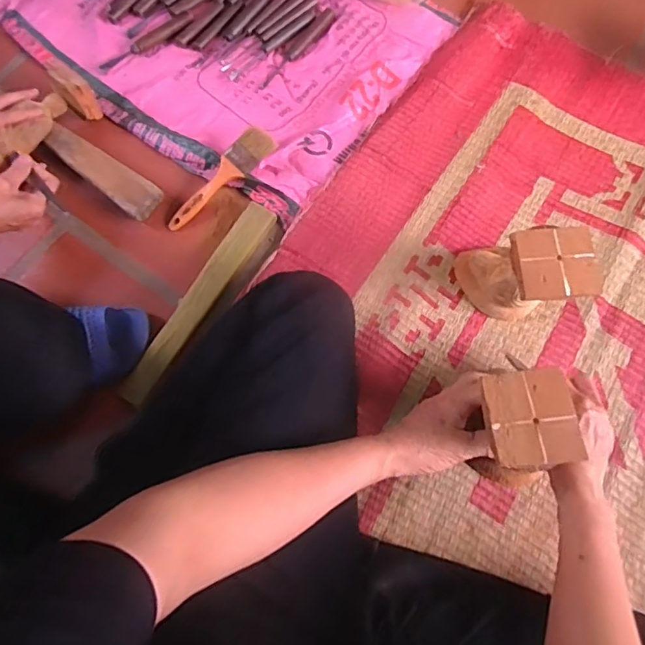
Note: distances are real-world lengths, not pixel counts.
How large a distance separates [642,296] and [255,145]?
53.8 cm

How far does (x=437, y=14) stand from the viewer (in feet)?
2.43

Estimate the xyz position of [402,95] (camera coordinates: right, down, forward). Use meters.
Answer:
(0.118, -0.337, 0.709)

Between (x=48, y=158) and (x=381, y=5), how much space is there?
55.5cm

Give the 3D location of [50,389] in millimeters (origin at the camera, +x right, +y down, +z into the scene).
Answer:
(-303, 66, 607)

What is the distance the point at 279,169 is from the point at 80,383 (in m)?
0.36

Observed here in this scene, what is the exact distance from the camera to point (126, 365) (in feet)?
2.05

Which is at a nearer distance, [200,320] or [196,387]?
[196,387]

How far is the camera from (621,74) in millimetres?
719

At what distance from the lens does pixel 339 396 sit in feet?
1.69

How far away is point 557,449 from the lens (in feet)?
1.51

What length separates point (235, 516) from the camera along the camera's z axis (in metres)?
0.41

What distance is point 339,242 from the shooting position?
673mm

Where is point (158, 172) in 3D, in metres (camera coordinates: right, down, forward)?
(-0.222, -0.208, 0.679)

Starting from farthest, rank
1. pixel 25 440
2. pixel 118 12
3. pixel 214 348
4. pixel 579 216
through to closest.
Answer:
pixel 118 12, pixel 579 216, pixel 25 440, pixel 214 348

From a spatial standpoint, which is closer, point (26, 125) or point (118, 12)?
point (26, 125)

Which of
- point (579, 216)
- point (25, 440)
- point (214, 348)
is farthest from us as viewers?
point (579, 216)

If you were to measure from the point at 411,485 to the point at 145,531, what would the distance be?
0.34 metres

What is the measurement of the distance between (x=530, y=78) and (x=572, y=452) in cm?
54.4

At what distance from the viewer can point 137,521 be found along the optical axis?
1.180 ft

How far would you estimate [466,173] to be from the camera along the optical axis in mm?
683

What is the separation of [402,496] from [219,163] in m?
0.47
